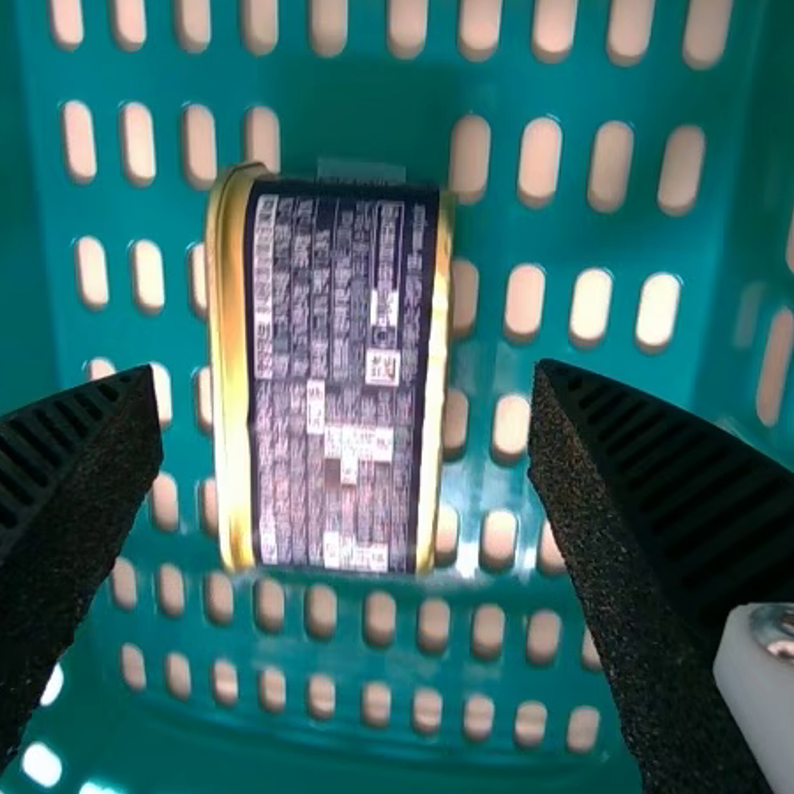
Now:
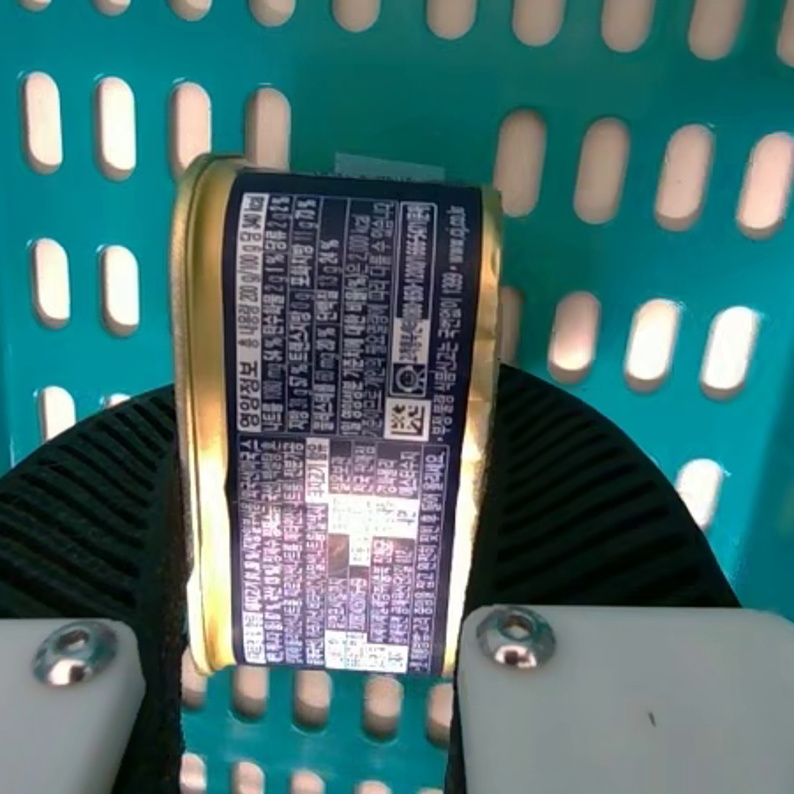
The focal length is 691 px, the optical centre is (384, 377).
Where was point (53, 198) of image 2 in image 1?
[90, 204]
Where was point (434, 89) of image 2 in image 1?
[396, 100]
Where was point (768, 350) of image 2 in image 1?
[689, 309]
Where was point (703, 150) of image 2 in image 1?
[624, 143]
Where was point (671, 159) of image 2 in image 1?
[598, 151]
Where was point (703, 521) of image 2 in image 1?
hidden
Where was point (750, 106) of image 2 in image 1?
[662, 103]
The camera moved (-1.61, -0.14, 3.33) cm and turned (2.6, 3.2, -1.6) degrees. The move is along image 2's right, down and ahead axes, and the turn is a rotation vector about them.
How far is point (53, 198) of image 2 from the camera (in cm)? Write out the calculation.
In image 1: (90, 204)
Lens distortion: small
Without the rotation = (90, 204) rotated by (-2.6, -3.2, 1.6) degrees = (51, 224)
Parallax in y = 224 - 198 = 26 px
Pixels from centre = 224 - 377 = -153 px
Depth = (focal length * move down - pixels from centre * move ahead) / parallax = (691 * (-0.14) - (-153) * 3.33) / 26 = (-96.74 - (-509.49)) / 26 = 412.75 / 26 = 15.9 cm
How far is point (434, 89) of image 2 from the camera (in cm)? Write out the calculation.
In image 1: (396, 100)
Lens distortion: small
Without the rotation = (396, 100) rotated by (-2.6, -3.2, 1.6) degrees = (365, 136)
Parallax in x = 365 - 434 = -69 px
Pixels from centre = 365 - 384 = -19 px
Depth = (focal length * move right - pixels from centre * move ahead) / parallax = (691 * (-1.61) - (-19) * 3.33) / (-69) = (-1112.51 - (-63.27)) / (-69) = -1049.24 / (-69) = 15.2 cm
